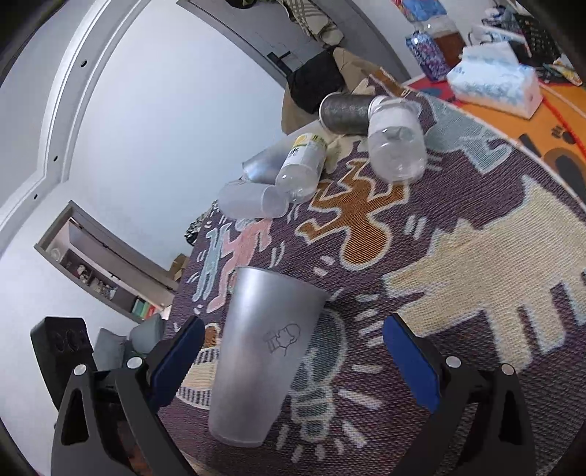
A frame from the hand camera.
depth at the point at (x=211, y=114) - 1.48 m
the point at (x=203, y=216) depth value - 2.01 m
distance camera to the point at (x=235, y=166) - 1.82 m
the point at (x=176, y=252) range from camera - 2.57 m
viewer distance to the point at (x=223, y=111) - 1.47 m
